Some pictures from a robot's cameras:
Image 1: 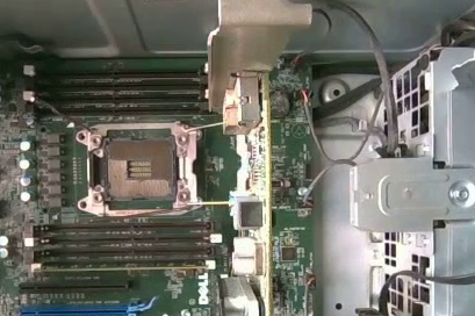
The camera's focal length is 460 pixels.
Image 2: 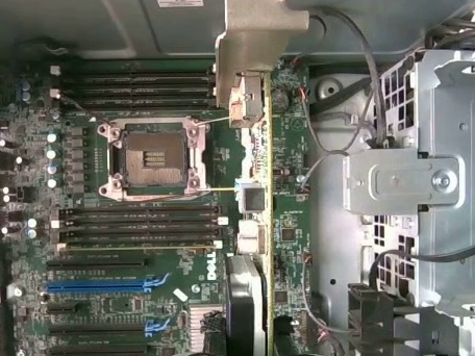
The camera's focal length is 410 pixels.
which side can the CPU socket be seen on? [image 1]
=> Left.
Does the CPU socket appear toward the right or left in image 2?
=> Left.
